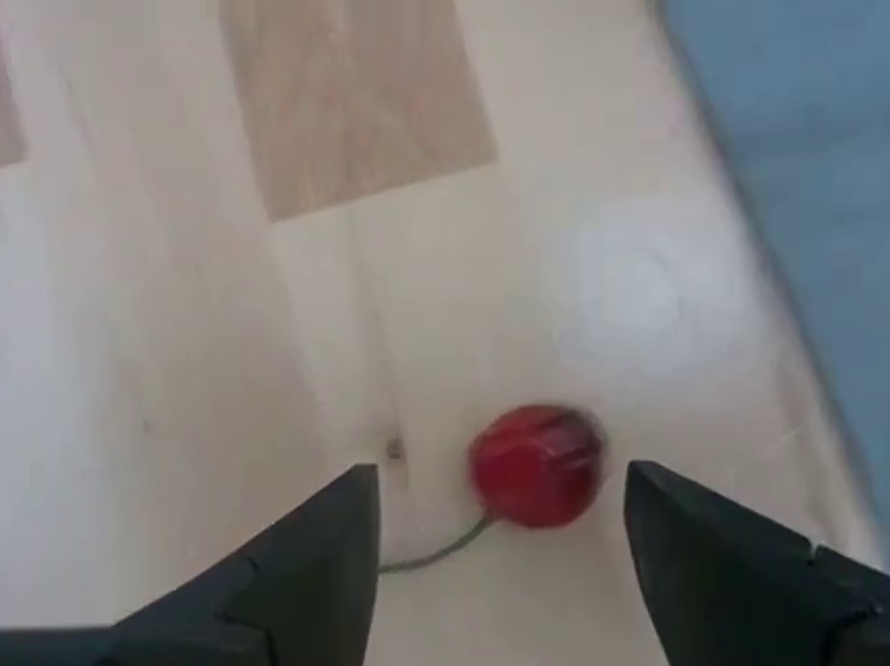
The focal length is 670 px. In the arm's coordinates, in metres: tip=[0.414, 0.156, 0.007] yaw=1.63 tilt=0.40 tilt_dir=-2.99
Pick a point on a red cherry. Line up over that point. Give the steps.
Red cherry: pixel (532, 466)
Spot straight below the gripper: (501, 479)
Error right in the picture ≈ 0.005 m
Error up in the picture ≈ 0.003 m
Picture right, in the arm's axes = (cos(yaw), sin(yaw)) = (cos(1.63), sin(1.63)) = (-0.059, 0.998)
Picture up, in the arm's axes = (-sin(yaw), cos(yaw)) = (-0.998, -0.059)
Move = error right × picture right + error up × picture up = 0.005 × (-0.059, 0.998) + 0.003 × (-0.998, -0.059) = (-0.003, 0.005) m
Goal = tip + move = (0.414, 0.156) + (-0.003, 0.005) = (0.411, 0.161) m
Distance to move = √((-0.003)² + 0.005²) = 0.006 m
Lined up before moving (within 0.02 m)? 0.006 < 0.02, so yes
